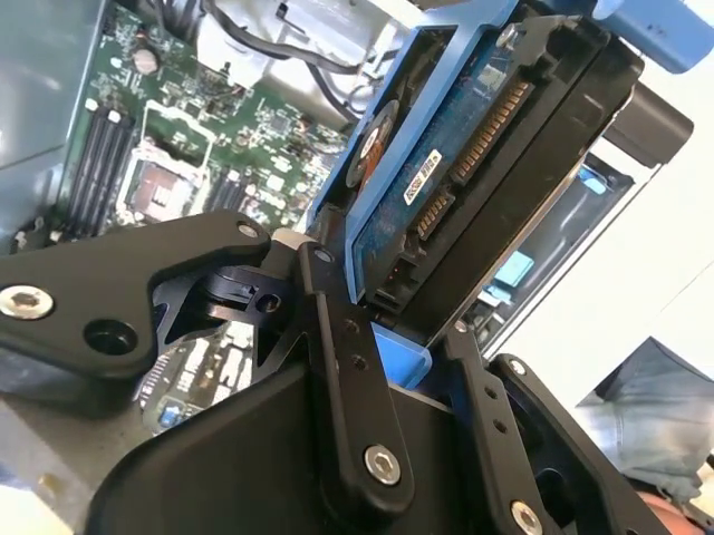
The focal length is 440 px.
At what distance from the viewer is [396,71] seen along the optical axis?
7.01 inches

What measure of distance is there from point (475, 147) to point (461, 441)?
6.2 cm

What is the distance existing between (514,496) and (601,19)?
8.6 centimetres

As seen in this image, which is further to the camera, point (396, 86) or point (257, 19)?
point (257, 19)

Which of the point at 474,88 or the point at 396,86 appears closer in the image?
the point at 474,88

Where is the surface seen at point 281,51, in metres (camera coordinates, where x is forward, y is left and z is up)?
(0.302, 0.050, 0.146)

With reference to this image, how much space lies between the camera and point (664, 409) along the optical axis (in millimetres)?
940

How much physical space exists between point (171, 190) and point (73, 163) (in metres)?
0.098

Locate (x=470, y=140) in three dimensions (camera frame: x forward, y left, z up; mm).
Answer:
(98, -26, 28)

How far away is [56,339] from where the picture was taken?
61 millimetres

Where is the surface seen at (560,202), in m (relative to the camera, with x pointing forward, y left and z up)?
(0.362, -0.169, 0.052)

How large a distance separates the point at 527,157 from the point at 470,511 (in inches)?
2.71

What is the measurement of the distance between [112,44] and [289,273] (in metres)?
0.397

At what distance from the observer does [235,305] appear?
0.351 ft

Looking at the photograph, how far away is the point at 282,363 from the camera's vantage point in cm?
9.5

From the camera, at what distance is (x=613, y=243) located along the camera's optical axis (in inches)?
19.88

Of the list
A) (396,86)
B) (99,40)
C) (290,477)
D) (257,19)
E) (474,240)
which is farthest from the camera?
(99,40)

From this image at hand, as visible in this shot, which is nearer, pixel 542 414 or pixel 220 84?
pixel 542 414

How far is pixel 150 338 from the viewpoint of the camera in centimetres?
6.9

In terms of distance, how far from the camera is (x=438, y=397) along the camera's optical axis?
10.8 cm

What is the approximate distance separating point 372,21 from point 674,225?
1.373 ft

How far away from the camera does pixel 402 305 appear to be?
10.9 centimetres

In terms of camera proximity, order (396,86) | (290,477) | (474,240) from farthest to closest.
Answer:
(396,86), (474,240), (290,477)
